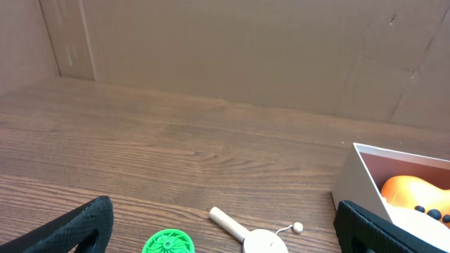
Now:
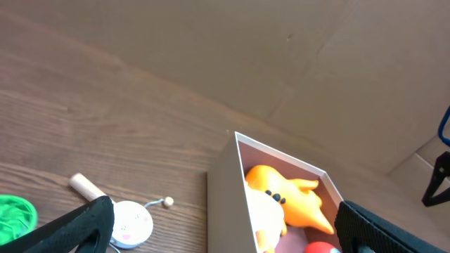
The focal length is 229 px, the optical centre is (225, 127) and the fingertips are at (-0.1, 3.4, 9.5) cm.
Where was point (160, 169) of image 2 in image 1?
[282, 195]
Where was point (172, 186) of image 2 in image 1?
[298, 211]
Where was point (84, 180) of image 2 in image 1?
[220, 213]
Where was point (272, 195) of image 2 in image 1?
[427, 212]
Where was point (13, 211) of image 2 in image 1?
[178, 242]
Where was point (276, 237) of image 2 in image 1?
out of view
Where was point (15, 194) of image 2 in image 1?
[175, 227]
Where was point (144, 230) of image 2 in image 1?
out of view
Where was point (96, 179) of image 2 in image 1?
[228, 211]
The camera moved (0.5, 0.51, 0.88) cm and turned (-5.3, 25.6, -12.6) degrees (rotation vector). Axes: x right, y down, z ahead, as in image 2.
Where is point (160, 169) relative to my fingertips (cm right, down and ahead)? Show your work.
Same point in image 1: (282, 195)
Lens distortion: small
Corrected for the turn = (282, 195) rotated by (5.3, -25.6, 12.6) degrees = (165, 172)
Disparity in x = 165 - 160 = 5 px, too small to triangulate
Depth by eye ≈ 33.5 cm
Right of the camera = (x - centre x) * depth / focal length = (160 - 225) * 33.5 / 229 = -9.5 cm
Down from the camera = (y - centre y) * depth / focal length = (169 - 127) * 33.5 / 229 = 6.1 cm
Offset = (right, down, depth) - fingertips = (-9.5, 6.1, 33.5) - (-0.1, 3.4, 9.5) = (-9.4, 2.7, 24.0) cm
Between the fingers? no
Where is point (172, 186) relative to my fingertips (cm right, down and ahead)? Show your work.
Same point in image 1: (298, 211)
Lens distortion: small
Corrected for the turn = (298, 211) rotated by (5.3, -25.6, 12.6) degrees = (177, 188)
Disparity in x = 177 - 172 = 5 px, too small to triangulate
Depth by eye ≈ 32.2 cm
Right of the camera = (x - centre x) * depth / focal length = (172 - 225) * 32.2 / 229 = -7.5 cm
Down from the camera = (y - centre y) * depth / focal length = (186 - 127) * 32.2 / 229 = 8.3 cm
Offset = (right, down, depth) - fingertips = (-7.5, 8.3, 32.2) - (-0.1, 3.4, 9.5) = (-7.4, 4.9, 22.7) cm
Between the fingers? no
